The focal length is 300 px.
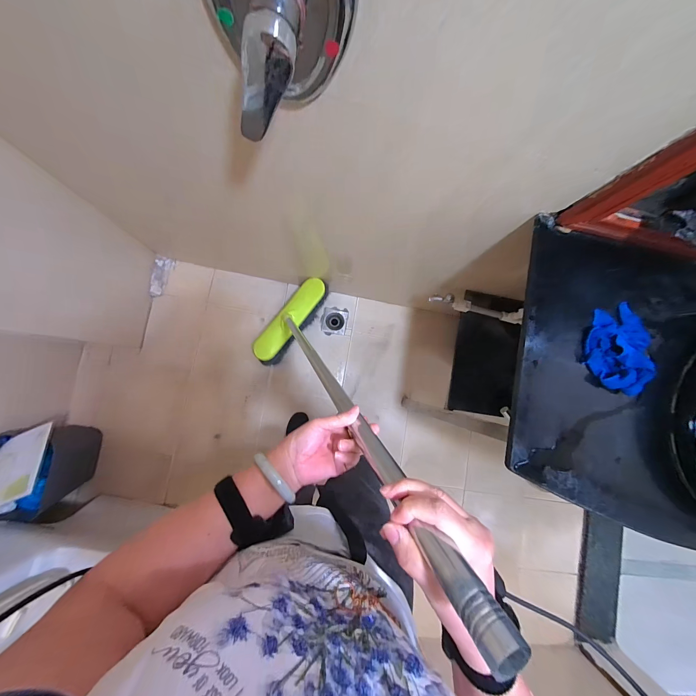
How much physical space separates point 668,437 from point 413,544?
625 mm

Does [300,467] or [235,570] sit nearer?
[235,570]

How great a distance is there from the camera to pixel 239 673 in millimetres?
155

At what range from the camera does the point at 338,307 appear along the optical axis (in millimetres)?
1276

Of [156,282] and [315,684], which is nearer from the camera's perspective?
[315,684]

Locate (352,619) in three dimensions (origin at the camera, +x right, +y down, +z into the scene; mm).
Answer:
(4, 217, 236)

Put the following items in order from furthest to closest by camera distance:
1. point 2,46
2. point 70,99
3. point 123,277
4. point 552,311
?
point 123,277 → point 70,99 → point 2,46 → point 552,311

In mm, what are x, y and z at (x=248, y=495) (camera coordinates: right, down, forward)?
(-111, 165, 329)

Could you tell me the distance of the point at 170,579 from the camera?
0.897 ft

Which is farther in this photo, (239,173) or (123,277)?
(123,277)

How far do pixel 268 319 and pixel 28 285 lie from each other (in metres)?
0.739

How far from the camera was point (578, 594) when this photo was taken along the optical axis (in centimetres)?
128.0

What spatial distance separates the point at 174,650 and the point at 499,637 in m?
0.173

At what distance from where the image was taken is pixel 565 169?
0.672 m

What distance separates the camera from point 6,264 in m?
0.833

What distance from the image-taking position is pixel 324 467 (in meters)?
0.364

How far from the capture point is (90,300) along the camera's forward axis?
1.098m

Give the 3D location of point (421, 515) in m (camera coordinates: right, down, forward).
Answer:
(0.057, 0.129, 0.227)

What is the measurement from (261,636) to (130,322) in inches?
54.64

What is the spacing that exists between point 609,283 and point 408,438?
1027 millimetres

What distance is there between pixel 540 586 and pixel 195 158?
2.281 metres

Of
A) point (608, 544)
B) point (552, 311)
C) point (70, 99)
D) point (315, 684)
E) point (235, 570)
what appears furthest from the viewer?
point (608, 544)

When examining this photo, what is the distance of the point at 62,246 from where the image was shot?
37.82 inches
